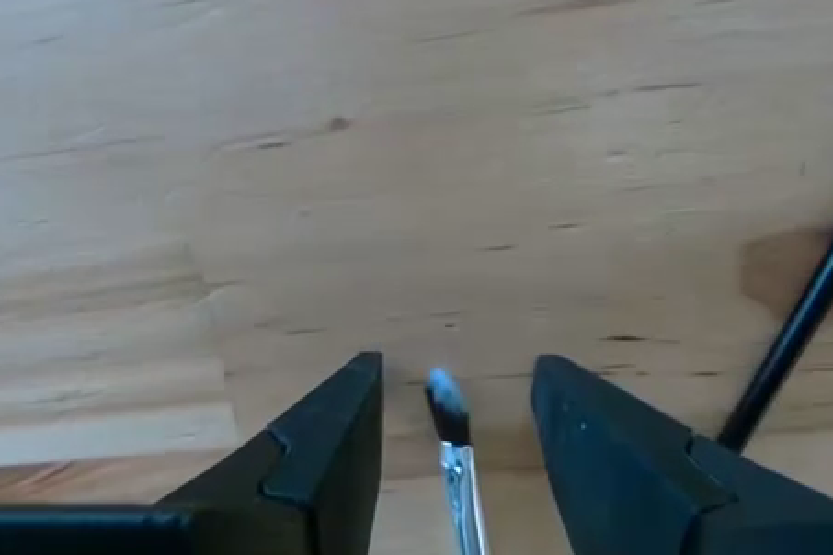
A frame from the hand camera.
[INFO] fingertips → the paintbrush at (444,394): 0.004m
